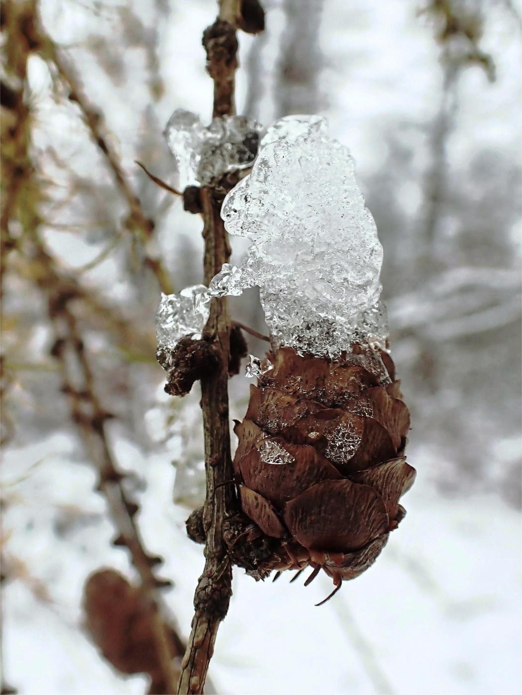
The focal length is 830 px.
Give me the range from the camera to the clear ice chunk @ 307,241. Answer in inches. 3.9 inches
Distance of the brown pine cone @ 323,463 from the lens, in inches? 3.7 inches
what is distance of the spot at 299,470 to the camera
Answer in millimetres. 94 millimetres
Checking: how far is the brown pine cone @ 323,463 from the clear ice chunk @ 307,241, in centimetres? 2.7 centimetres
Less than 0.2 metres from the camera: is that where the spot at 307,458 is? yes
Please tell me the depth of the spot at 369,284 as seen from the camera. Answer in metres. 0.101 metres
